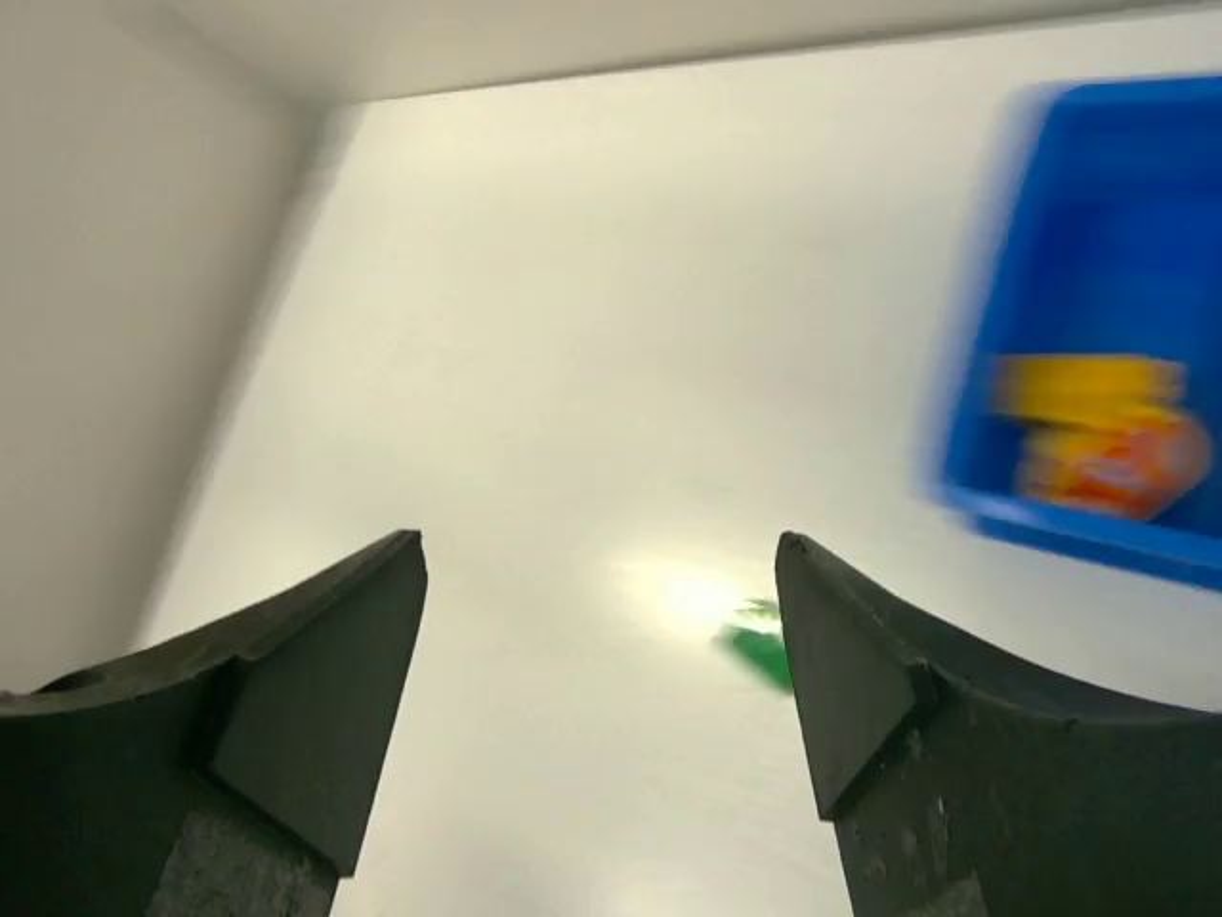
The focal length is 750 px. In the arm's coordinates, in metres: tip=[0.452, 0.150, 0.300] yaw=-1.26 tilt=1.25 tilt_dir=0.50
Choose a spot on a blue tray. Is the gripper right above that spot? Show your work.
Blue tray: pixel (1110, 266)
Spot straight below the gripper: (893, 648)
Error right in the image: about 0.126 m
Error up in the image: about 0.179 m
Image right, in the arm's axes = (cos(yaw), sin(yaw)) = (cos(-1.26), sin(-1.26)) = (0.306, -0.952)
Image up, in the arm's axes = (-sin(yaw), cos(yaw)) = (0.952, 0.306)
Move = error right * image right + error up * image up = 0.126 * (0.306, -0.952) + 0.179 * (0.952, 0.306) = (0.209, -0.065) m
New position = tip + move = (0.452, 0.150) + (0.209, -0.065) = (0.661, 0.085) m
Length of the move = sqrt(0.209^2 + (-0.065)^2) = 0.219 m
Lined up (within 0.02 m)? 0.219 >= 0.02, so no
